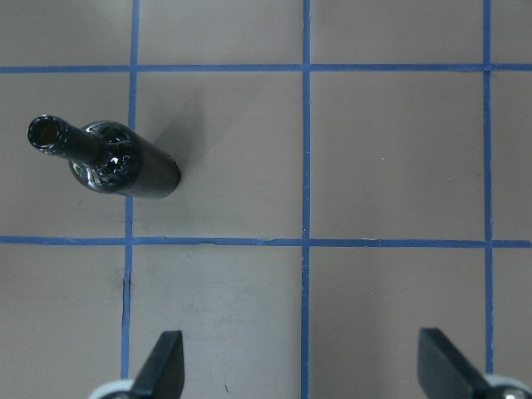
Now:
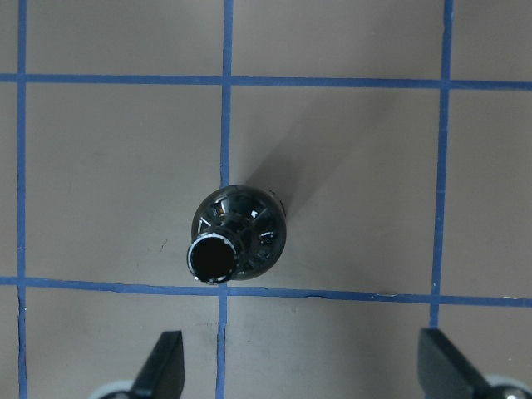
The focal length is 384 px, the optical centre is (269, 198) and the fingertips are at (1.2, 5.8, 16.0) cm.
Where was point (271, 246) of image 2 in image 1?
[128, 164]
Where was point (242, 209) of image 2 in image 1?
[106, 136]
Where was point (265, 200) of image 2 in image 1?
[132, 136]
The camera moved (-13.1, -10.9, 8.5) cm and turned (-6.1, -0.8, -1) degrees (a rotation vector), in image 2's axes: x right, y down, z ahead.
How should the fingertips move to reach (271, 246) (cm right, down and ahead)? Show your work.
Match in image 1: (128, 164)
Lens distortion: small
Without the rotation = (128, 164) rotated by (6.1, 0.8, 1) degrees = (133, 120)
Disparity in x = 133 - 271 = -138 px
Pixels from centre = 133 - 269 = -136 px
Depth = (focal length * move right - pixels from centre * move ahead) / disparity = (384 * (-13.1) - (-136) * 8.5) / (-138) = (-5030.4 - (-1156)) / (-138) = -3874.4 / (-138) = 28.1 cm
Right of the camera = (x - centre x) * depth / focal length = (271 - 269) * 28.1 / 384 = 0.1 cm
Down from the camera = (y - centre y) * depth / focal length = (246 - 198) * 28.1 / 384 = 3.5 cm
From the fingertips = (right, down, depth) - fingertips = (0.1, 3.5, 28.1) - (1.2, 5.8, 16.0) = (-1.1, -2.3, 12.1) cm
Between the fingers? no
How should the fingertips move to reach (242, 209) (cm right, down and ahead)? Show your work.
Match in image 1: (106, 136)
Lens distortion: small
Without the rotation = (106, 136) rotated by (6.1, 0.8, 1) degrees = (110, 91)
Disparity in x = 110 - 242 = -132 px
Pixels from centre = 110 - 269 = -159 px
Depth = (focal length * move right - pixels from centre * move ahead) / disparity = (384 * (-13.1) - (-159) * 8.5) / (-132) = (-5030.4 - (-1351.5)) / (-132) = -3678.9 / (-132) = 27.9 cm
Right of the camera = (x - centre x) * depth / focal length = (242 - 269) * 27.9 / 384 = -2.0 cm
Down from the camera = (y - centre y) * depth / focal length = (209 - 198) * 27.9 / 384 = 0.8 cm
From the fingertips = (right, down, depth) - fingertips = (-2.0, 0.8, 27.9) - (1.2, 5.8, 16.0) = (-3.2, -5.0, 11.9) cm
Between the fingers? no
